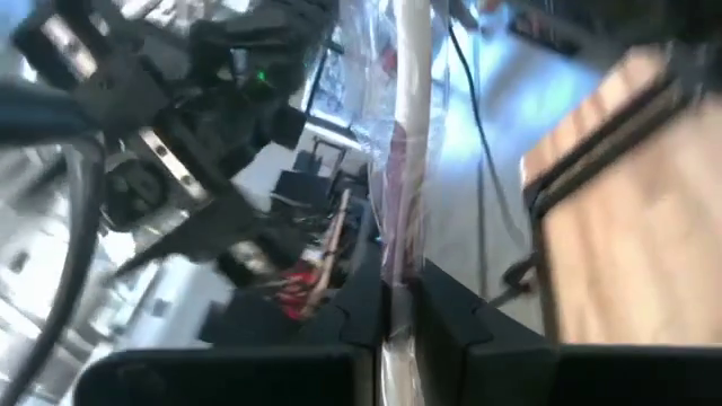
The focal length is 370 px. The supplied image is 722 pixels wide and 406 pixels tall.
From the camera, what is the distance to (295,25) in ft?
0.87

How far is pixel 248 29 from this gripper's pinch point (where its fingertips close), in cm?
22.2

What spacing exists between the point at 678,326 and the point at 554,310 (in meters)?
0.19

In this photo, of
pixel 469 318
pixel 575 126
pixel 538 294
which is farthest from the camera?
pixel 575 126

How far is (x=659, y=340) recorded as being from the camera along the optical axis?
425 millimetres

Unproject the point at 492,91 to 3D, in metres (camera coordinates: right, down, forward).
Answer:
(1.236, -1.098, 3.485)

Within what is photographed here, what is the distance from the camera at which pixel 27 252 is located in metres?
3.25

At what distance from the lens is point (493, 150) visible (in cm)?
302.0

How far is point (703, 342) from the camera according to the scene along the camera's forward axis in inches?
15.15

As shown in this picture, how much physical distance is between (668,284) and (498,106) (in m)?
3.08

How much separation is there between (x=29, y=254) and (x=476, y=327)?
174.00 inches

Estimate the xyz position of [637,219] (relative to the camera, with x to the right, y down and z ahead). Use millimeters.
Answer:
(390, 18, 513)

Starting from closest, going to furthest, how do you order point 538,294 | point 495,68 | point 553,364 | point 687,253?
1. point 553,364
2. point 687,253
3. point 538,294
4. point 495,68

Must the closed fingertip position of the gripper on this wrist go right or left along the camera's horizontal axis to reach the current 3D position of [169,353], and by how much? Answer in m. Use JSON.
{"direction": "left", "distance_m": 0.028}

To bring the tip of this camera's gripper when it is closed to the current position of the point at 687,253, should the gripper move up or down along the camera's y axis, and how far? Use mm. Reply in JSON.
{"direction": "down", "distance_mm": 37}

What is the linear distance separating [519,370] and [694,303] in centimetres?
50.9

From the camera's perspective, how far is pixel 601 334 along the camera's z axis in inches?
19.65

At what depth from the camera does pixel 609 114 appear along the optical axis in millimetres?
630

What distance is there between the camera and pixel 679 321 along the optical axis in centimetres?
41.2

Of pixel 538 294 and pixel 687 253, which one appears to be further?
pixel 538 294

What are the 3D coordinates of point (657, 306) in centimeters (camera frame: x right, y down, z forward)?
(36.1, 12.2, 44.3)

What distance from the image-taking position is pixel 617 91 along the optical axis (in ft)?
2.09

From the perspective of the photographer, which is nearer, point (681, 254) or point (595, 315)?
point (681, 254)

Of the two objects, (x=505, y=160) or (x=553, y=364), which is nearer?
(x=553, y=364)

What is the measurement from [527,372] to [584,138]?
0.74 meters

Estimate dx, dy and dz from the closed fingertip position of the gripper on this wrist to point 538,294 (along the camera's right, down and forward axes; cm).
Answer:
(29.1, 13.3, 51.4)
